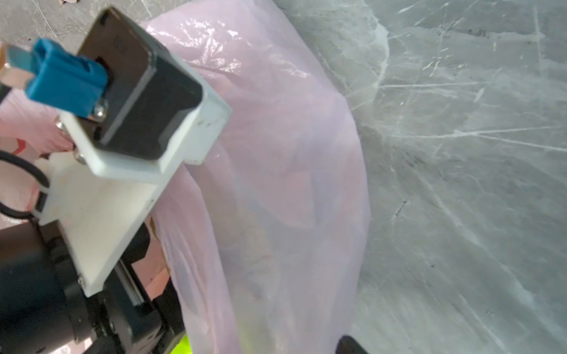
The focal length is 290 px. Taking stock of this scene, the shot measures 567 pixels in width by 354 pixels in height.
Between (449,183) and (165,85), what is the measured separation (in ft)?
0.71

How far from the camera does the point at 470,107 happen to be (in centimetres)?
24.3

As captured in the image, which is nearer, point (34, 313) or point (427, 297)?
point (34, 313)

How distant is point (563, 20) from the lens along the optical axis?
25.0 centimetres

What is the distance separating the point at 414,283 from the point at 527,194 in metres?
0.09

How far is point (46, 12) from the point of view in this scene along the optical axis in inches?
12.48

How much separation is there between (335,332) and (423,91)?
17.9 centimetres

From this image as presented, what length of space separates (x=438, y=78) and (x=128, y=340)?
26.4 cm

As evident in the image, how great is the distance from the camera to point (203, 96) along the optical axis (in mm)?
89

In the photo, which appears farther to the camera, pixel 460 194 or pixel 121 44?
pixel 460 194

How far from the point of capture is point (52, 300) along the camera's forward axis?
0.326 ft

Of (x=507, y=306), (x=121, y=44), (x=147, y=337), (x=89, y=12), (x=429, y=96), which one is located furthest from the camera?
(x=89, y=12)

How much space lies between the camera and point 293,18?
0.900ft

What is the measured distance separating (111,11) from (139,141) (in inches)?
1.53

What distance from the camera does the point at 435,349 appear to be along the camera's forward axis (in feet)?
0.69

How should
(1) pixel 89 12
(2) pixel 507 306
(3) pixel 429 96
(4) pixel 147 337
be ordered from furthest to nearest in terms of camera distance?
(1) pixel 89 12
(3) pixel 429 96
(2) pixel 507 306
(4) pixel 147 337

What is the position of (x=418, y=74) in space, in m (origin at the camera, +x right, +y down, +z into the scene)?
(0.100, -0.074, 0.252)

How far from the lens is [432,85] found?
24.9cm

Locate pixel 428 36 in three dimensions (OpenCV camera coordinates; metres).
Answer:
(0.109, -0.103, 0.258)

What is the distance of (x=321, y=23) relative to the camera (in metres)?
0.27

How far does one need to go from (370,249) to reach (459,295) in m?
0.06

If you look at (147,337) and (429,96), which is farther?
(429,96)

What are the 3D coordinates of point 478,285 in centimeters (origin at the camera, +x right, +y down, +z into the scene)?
(12.4, 6.8, 21.7)
